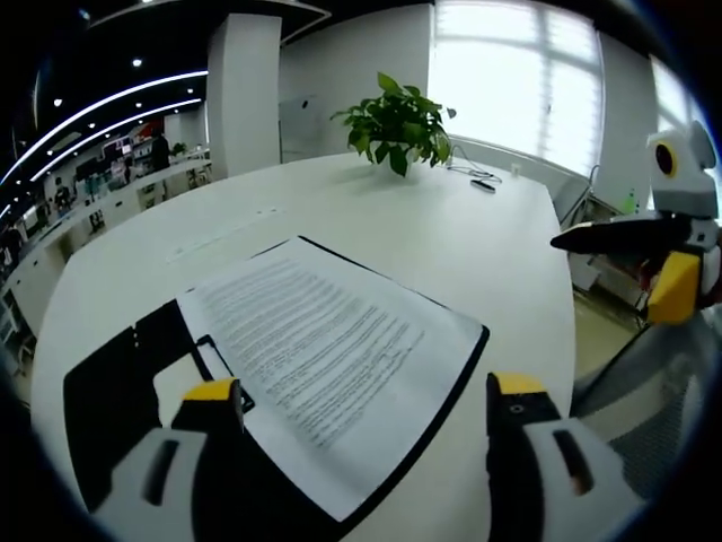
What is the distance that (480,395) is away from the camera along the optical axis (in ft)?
0.54

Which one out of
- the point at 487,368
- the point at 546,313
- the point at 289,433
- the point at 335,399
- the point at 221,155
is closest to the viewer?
the point at 289,433

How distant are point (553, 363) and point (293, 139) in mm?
3704

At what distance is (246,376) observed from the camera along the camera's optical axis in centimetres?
16.5

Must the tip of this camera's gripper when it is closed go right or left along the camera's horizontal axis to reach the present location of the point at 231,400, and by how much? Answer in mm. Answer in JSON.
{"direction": "left", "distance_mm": 58}

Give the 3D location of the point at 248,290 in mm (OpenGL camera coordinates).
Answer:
(-133, -23, -252)

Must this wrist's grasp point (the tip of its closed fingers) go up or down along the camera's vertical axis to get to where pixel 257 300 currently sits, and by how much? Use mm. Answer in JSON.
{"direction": "up", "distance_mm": 26}

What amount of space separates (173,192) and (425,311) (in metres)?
4.93

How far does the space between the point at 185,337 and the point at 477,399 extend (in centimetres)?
29.5

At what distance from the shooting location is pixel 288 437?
0.13m

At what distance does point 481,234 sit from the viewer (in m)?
0.42

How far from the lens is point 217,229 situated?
1.356 feet

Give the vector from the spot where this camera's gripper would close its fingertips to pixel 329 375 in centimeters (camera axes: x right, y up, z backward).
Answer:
(-3.0, -2.4, -5.8)

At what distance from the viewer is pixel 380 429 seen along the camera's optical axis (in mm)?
136

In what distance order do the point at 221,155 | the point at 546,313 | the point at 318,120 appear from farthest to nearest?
the point at 318,120
the point at 221,155
the point at 546,313

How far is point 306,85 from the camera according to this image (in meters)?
2.51

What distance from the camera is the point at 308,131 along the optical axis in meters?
2.79

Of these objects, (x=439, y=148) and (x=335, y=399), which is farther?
(x=439, y=148)

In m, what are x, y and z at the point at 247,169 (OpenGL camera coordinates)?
(-1.337, 1.162, -2.325)

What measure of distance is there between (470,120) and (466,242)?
2081 millimetres

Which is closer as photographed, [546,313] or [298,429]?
[298,429]

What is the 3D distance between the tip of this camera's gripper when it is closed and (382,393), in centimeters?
5.6

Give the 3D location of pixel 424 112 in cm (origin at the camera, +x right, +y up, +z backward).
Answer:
(19.5, 50.6, -61.8)

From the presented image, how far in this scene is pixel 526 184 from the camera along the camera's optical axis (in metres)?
1.06

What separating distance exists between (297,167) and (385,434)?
1018mm

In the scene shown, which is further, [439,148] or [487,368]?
[439,148]

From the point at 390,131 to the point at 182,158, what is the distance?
4737mm
